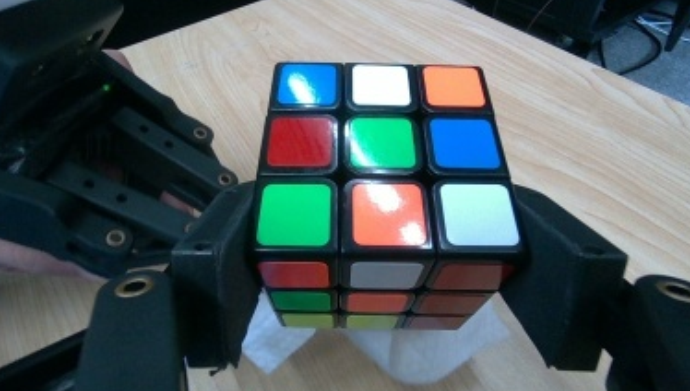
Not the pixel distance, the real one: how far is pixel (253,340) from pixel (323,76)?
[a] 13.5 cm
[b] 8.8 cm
a
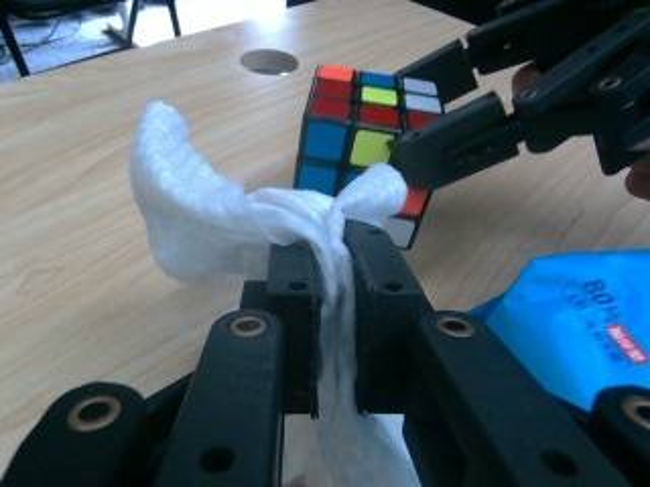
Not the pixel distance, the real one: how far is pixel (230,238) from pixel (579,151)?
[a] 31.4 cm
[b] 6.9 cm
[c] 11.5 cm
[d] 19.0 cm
a
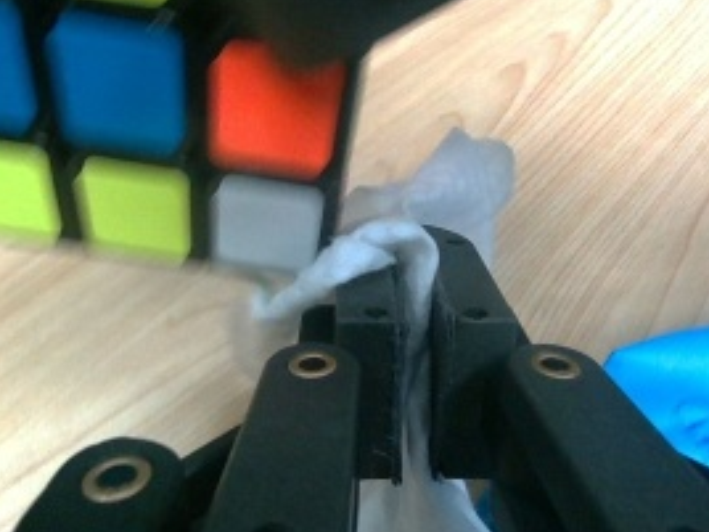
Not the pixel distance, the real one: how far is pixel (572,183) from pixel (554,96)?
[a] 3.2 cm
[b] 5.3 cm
b
